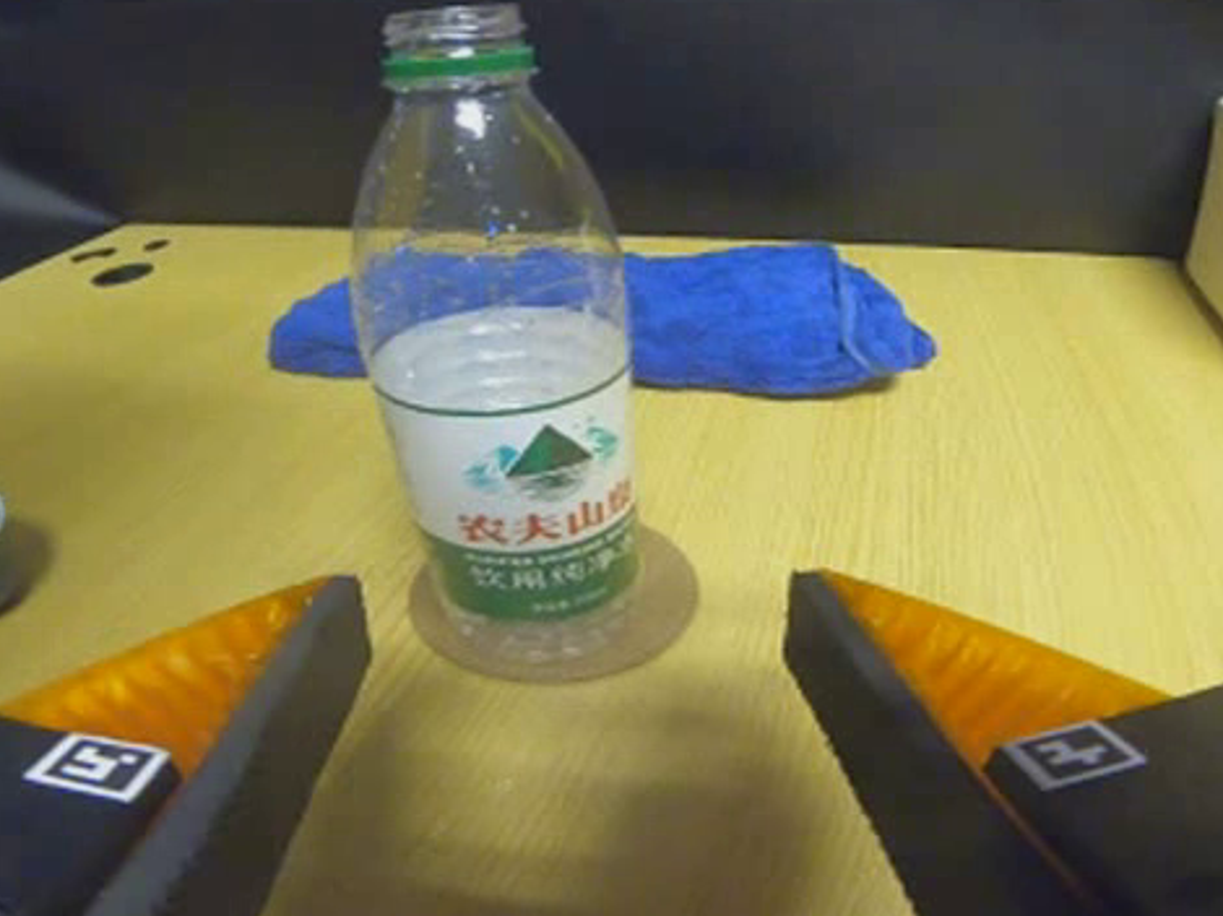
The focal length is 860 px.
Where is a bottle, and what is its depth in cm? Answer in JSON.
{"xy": [487, 243], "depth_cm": 18.8}
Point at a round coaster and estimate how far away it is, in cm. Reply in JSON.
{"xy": [615, 646], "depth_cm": 27.2}
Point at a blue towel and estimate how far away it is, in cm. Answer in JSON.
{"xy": [763, 321], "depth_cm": 46.7}
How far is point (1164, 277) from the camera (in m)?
0.507
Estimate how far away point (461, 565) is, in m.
0.239
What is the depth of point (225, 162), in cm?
67.9
